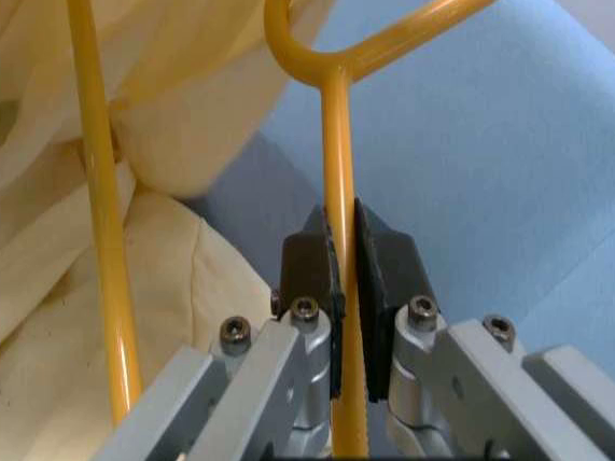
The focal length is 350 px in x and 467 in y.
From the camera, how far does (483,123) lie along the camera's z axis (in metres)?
0.507

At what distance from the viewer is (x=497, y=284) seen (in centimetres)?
53.9

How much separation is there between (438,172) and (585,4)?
0.278 m

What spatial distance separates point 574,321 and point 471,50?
0.302 meters

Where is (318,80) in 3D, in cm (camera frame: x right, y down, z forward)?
(0.4, -4.4, 13.7)

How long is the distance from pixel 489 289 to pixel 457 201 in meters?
0.114

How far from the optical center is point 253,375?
0.227 feet

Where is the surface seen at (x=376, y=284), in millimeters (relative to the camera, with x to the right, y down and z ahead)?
(19, 11, 98)

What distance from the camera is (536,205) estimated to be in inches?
19.46

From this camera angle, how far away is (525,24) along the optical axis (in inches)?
18.75

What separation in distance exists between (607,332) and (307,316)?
46.0 centimetres

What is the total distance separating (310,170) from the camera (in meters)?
0.648

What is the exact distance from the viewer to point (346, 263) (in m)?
0.121

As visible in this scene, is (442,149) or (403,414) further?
(442,149)

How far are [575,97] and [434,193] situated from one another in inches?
7.88

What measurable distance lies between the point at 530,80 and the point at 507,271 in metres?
0.207

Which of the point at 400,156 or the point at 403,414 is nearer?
the point at 403,414

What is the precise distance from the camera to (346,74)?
0.135 m

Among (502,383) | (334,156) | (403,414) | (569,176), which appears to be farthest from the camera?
(569,176)

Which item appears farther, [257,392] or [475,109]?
[475,109]

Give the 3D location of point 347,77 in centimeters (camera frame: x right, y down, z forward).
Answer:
(1.5, -4.4, 13.6)

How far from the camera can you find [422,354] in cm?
8.3

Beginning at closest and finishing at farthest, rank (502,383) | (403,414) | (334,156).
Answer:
(502,383)
(403,414)
(334,156)
